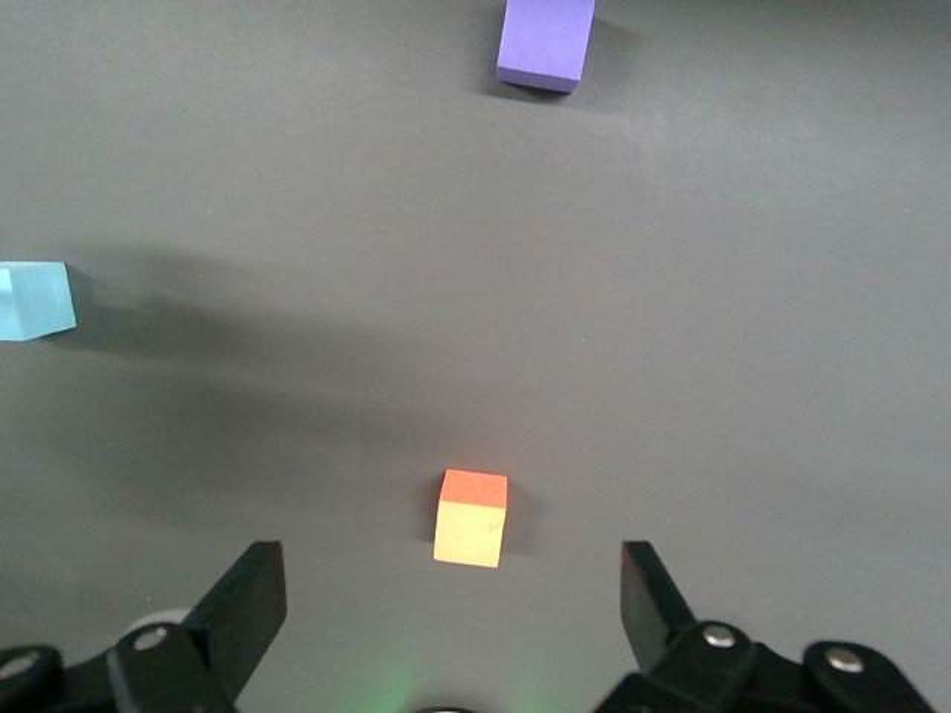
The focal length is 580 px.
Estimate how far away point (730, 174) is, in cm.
47.4
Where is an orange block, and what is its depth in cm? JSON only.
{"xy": [471, 517], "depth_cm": 51.0}
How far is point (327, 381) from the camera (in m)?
0.543
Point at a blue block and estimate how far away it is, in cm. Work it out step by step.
Position in the image: (34, 300)
Opposite edges: (38, 262), (38, 337)
Apparent size = 337 − 262 = 75 px
Physical size ≈ 6.7 cm
Depth = focal length × physical size / apparent size = 580 × 6.7 / 75 = 51.8 cm
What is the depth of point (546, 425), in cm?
54.4
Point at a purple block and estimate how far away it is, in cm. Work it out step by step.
Position in the image: (544, 40)
Opposite edges: (500, 34), (587, 48)
Apparent size = √((587 − 500)² + (48 − 34)²) = 88 px
Physical size ≈ 6.2 cm
Depth = focal length × physical size / apparent size = 580 × 6.2 / 88 = 40.9 cm
